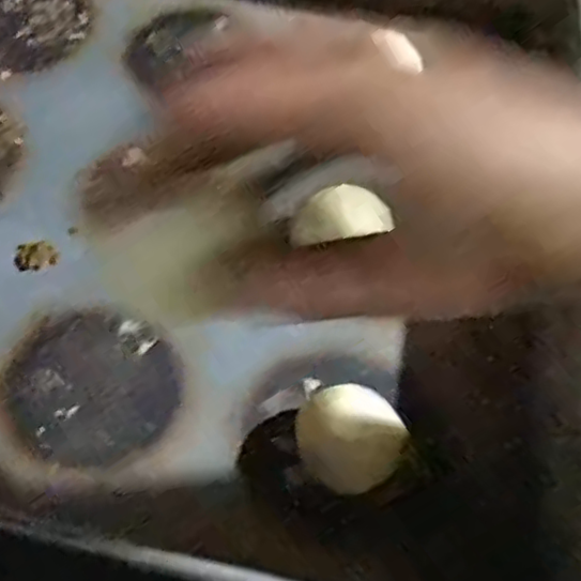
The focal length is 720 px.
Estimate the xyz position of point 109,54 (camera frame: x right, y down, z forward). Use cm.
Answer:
(-11.4, -14.7, 43.8)

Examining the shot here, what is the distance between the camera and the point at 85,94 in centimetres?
41.7

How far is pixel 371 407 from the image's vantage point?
0.315 m

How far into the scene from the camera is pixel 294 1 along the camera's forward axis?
0.519 m

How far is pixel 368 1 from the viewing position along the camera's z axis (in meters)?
0.509

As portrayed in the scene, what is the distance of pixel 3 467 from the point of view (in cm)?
29.0

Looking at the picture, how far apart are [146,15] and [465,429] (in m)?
0.321

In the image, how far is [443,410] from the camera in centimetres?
33.7

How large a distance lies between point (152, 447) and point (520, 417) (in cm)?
15.3

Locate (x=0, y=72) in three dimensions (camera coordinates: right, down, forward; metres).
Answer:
(-0.179, -0.135, 0.421)

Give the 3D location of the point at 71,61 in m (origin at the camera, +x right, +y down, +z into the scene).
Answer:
(-0.137, -0.142, 0.432)

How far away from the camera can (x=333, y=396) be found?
31.4 centimetres

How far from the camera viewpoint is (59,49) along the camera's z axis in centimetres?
43.5

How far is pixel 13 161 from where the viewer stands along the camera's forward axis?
1.254 feet
